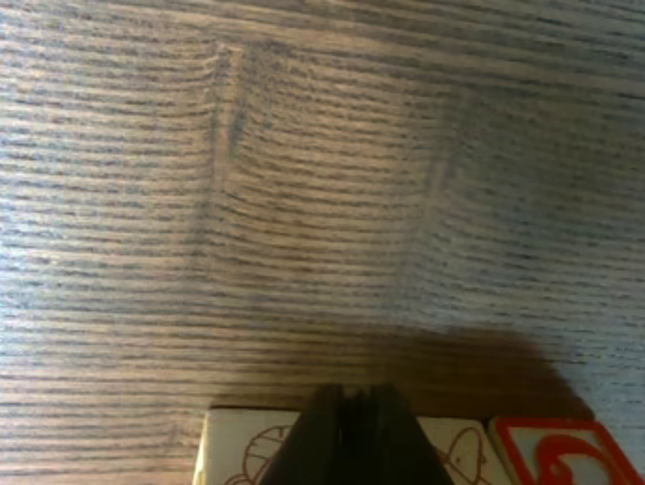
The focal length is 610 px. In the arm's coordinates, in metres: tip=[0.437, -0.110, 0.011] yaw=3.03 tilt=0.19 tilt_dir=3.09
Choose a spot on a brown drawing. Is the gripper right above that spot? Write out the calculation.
Brown drawing: pixel (247, 457)
Going straight down, the gripper lands at: (336, 326)
Offset right in the picture ≈ -0.018 m
Offset up in the picture ≈ -0.018 m
Picture right, in the arm's axes = (cos(yaw), sin(yaw)) = (cos(3.03), sin(3.03)) = (-0.994, 0.111)
Picture up, in the arm's axes = (-sin(yaw), cos(yaw)) = (-0.111, -0.994)
Move = offset right × picture right + offset up × picture up = -0.018 × (-0.994, 0.111) + (-0.018) × (-0.111, -0.994) = (0.020, 0.016) m
New position = tip + move = (0.437, -0.110) + (0.020, 0.016) = (0.457, -0.094) m
Length of the move = √(0.020² + 0.016²) = 0.026 m
Lined up (within 0.02 m)? 0.026 ≥ 0.02, so no
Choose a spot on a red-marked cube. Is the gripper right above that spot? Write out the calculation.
Red-marked cube: pixel (576, 478)
Going straight down, the gripper lands at: (336, 326)
Offset right in the picture ≈ 0.048 m
Offset up in the picture ≈ -0.034 m
Picture right, in the arm's axes = (cos(yaw), sin(yaw)) = (cos(3.03), sin(3.03)) = (-0.994, 0.111)
Picture up, in the arm's axes = (-sin(yaw), cos(yaw)) = (-0.111, -0.994)
Move = offset right × picture right + offset up × picture up = 0.048 × (-0.994, 0.111) + (-0.034) × (-0.111, -0.994) = (-0.044, 0.039) m
New position = tip + move = (0.437, -0.110) + (-0.044, 0.039) = (0.393, -0.071) m
Length of the move = √((-0.044)² + 0.039²) = 0.059 m
Lined up (within 0.02 m)? 0.059 ≥ 0.02, so no
